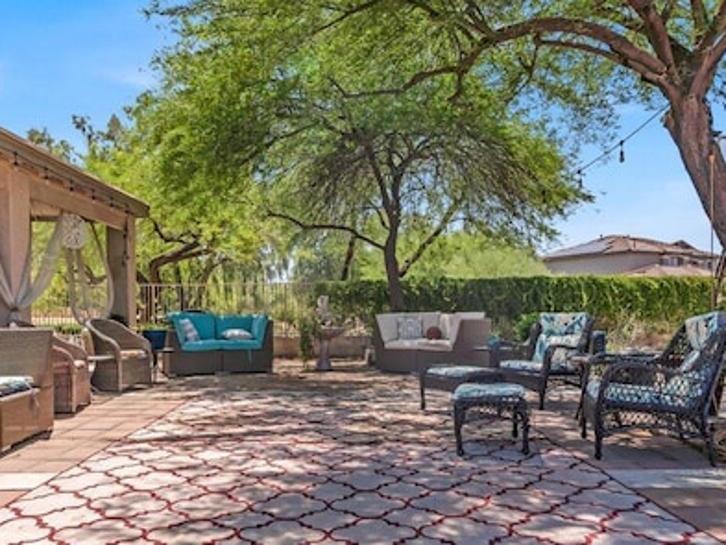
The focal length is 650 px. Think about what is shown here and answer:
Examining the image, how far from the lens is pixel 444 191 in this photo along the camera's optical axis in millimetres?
12061

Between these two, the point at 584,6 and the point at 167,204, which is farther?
the point at 167,204

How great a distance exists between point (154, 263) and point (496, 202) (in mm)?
8592

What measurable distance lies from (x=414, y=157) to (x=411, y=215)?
2.19m

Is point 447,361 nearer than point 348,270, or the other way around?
point 447,361

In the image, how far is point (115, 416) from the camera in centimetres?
624

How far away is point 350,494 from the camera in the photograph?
3671mm

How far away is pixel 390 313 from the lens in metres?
11.5

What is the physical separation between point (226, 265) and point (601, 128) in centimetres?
1268

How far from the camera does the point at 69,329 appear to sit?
1345 centimetres

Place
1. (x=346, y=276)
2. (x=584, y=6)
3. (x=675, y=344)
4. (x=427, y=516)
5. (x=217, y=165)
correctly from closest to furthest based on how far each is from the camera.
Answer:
(x=427, y=516), (x=675, y=344), (x=584, y=6), (x=217, y=165), (x=346, y=276)

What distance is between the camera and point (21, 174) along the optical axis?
7.29 meters

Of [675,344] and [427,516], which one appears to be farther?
[675,344]

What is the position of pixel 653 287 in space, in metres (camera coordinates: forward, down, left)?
(13.49, 0.32, -5.89)

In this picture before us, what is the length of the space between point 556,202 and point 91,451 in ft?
28.7

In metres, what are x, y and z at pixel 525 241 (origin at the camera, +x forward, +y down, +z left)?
(12.25, -0.56, -2.99)

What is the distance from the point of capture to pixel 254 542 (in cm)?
291

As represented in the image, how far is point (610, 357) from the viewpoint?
527 centimetres

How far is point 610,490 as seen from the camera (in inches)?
148

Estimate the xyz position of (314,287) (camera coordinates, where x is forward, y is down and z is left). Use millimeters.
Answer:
(12808, 305, 952)

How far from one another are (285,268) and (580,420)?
15.3 metres

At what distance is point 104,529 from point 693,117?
19.0ft

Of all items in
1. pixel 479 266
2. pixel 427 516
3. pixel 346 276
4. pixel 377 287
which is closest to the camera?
pixel 427 516
